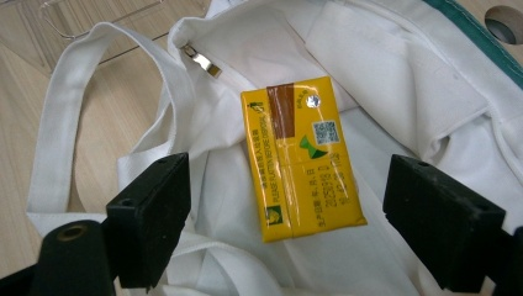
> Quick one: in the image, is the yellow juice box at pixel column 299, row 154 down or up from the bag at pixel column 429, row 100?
down
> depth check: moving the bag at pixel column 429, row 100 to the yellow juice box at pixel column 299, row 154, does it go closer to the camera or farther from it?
closer
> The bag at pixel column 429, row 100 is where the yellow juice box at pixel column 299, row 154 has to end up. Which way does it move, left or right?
right
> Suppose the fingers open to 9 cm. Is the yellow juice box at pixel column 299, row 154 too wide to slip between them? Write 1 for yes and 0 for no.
0
